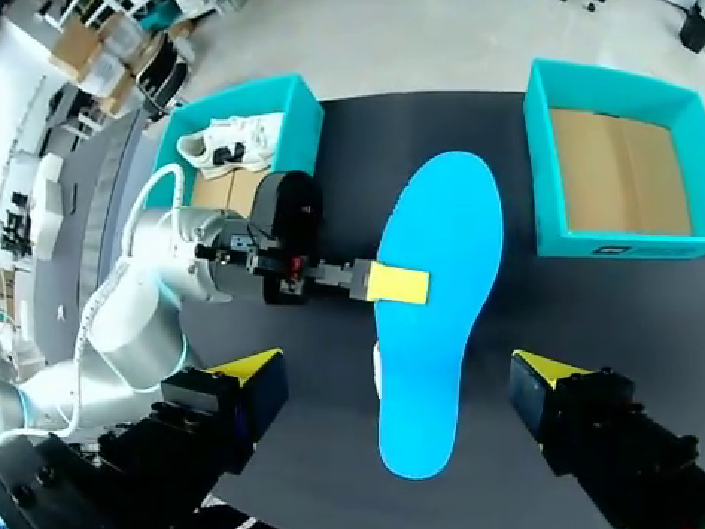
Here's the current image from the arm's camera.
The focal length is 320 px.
Depth estimate for the blue insole near (x=440, y=309), please. Roughly is fine. Use a full sentence.
The distance from the camera to the blue insole near (x=440, y=309) is 206 mm.

Of pixel (x=625, y=283) and pixel (x=334, y=46), which lies nearer to the camera? Use a full sentence.
Between pixel (x=625, y=283) and pixel (x=334, y=46), the one more in the foreground is pixel (x=625, y=283).

Which has the larger distance to the camera, pixel (x=240, y=15) or pixel (x=267, y=443)? Use a full sentence.
Of the pair pixel (x=240, y=15) and pixel (x=267, y=443), the one farther out is pixel (x=240, y=15).

What's the depth to pixel (x=163, y=286)? Roughly is fine. Use a full sentence.
The distance between the lens and pixel (x=163, y=286) is 279 mm.

Next, the distance between the blue insole near (x=440, y=309) and pixel (x=240, y=15). Roughly is fine. Use a full sentence.
The real-world distance between the blue insole near (x=440, y=309) and pixel (x=240, y=15) is approximately 3159 mm.

Who's farther from the camera here, pixel (x=210, y=148) or pixel (x=225, y=49)? Use a full sentence.
Out of pixel (x=210, y=148) and pixel (x=225, y=49), the one further from the camera is pixel (x=225, y=49).

